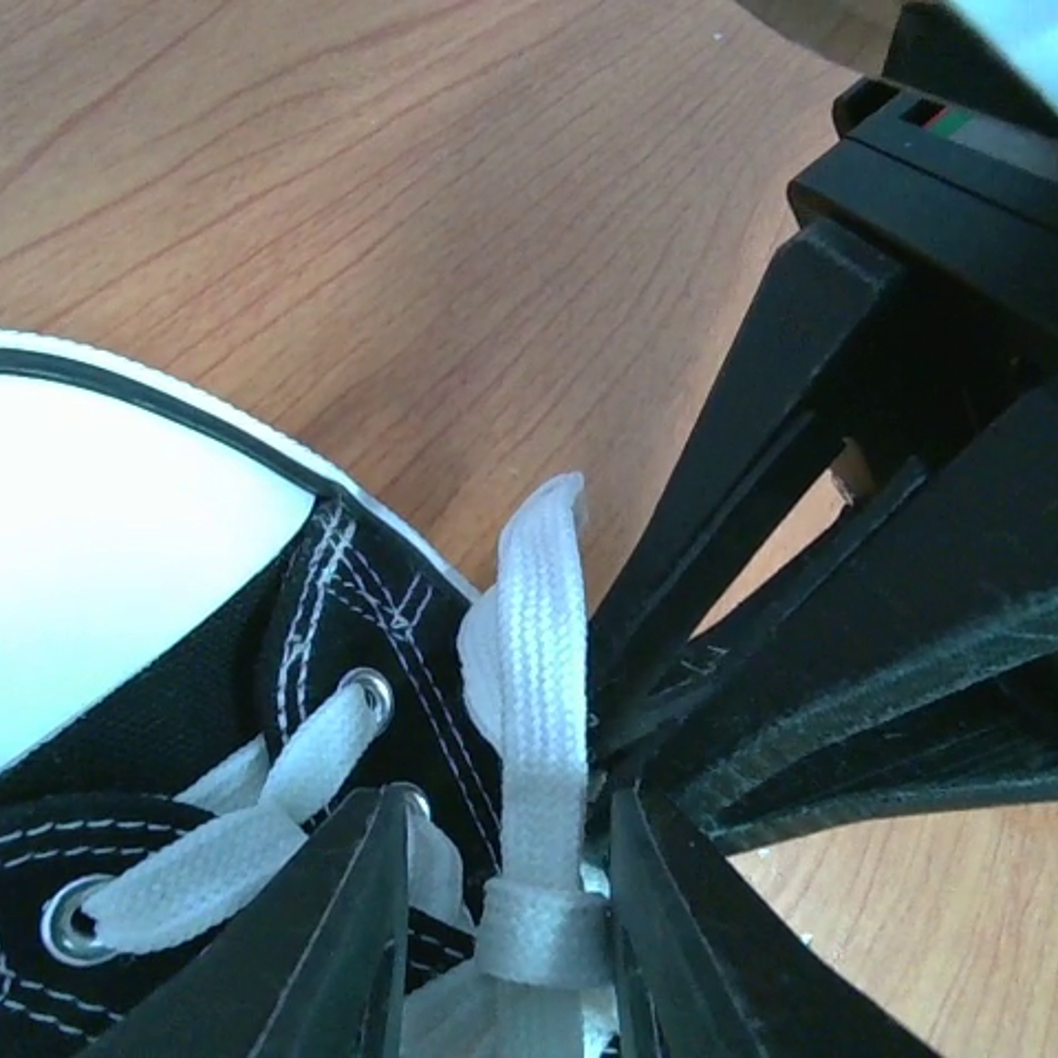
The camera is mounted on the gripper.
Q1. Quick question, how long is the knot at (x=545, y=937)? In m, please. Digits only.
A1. 0.014

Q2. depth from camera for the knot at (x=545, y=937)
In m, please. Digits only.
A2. 0.088

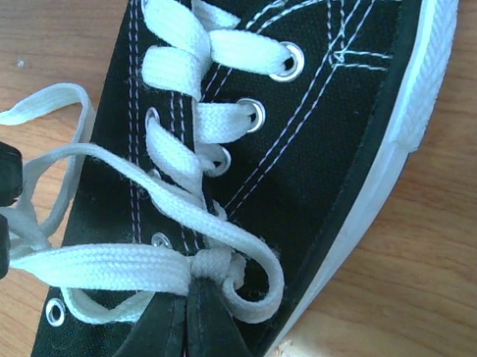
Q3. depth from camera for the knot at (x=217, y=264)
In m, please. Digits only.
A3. 0.089

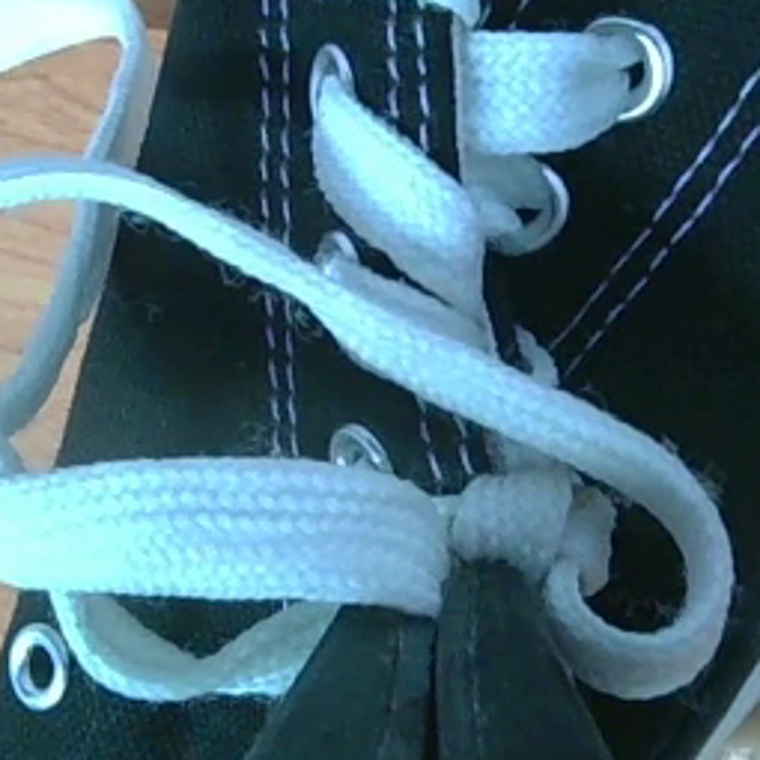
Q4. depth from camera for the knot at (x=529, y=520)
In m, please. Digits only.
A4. 0.089

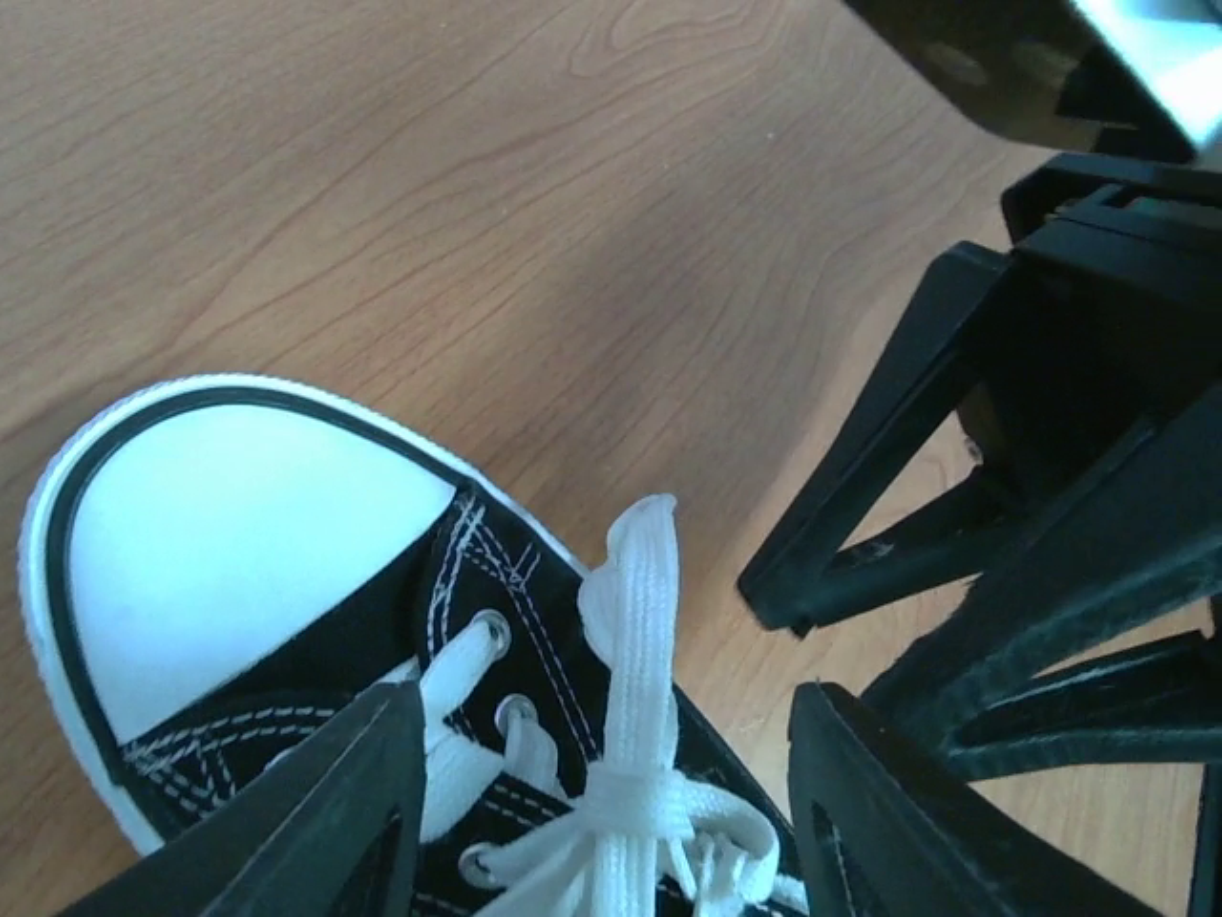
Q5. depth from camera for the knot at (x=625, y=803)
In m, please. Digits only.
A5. 0.110

